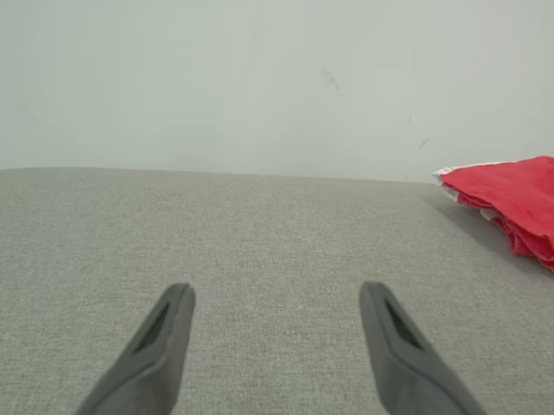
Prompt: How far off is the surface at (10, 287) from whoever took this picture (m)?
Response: about 0.26 m

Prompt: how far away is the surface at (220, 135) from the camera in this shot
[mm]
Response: about 652 mm

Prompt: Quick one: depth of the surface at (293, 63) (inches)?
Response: about 24 in

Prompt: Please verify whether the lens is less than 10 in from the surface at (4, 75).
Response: no

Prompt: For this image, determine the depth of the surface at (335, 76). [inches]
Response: about 25 in

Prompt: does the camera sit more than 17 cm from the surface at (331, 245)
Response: yes

